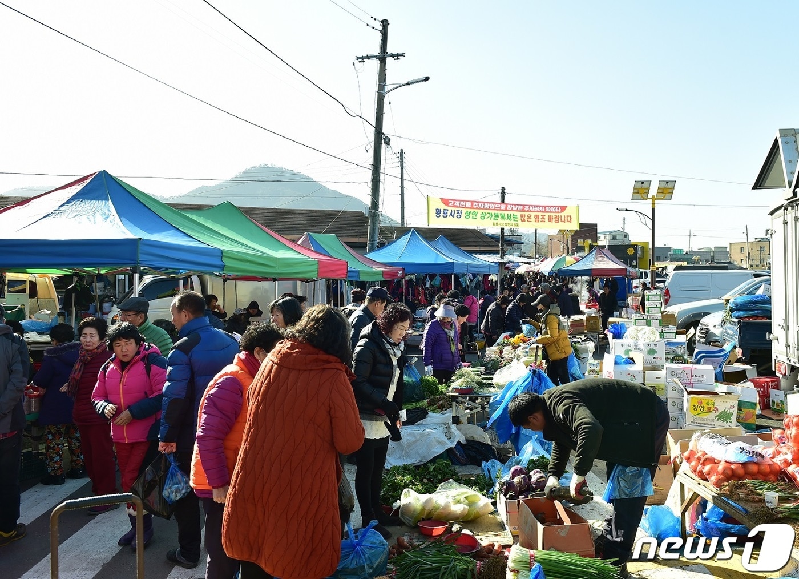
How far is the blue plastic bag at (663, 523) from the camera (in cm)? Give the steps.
Edge pixels: (640, 525), (680, 525)
Real size ≈ 31.9 cm
Size in the image = 680 - 640 = 40 px
Focal length ≈ 570 px
Distance from the camera = focal length × real size / size in the image = 570 × 31.9 / 40 = 454.6 cm
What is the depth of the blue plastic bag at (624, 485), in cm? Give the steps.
Edge pixels: (603, 493), (653, 493)
Real size ≈ 33.4 cm
Size in the image = 653 - 603 = 50 px
Distance from the camera = focal length × real size / size in the image = 570 × 33.4 / 50 = 380.8 cm
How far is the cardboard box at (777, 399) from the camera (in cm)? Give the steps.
Edge pixels: (777, 389), (778, 412)
Real size ≈ 31.4 cm
Size in the image = √((778 - 777)² + (412 - 389)²) = 23 px
Distance from the camera = focal length × real size / size in the image = 570 × 31.4 / 23 = 778.2 cm
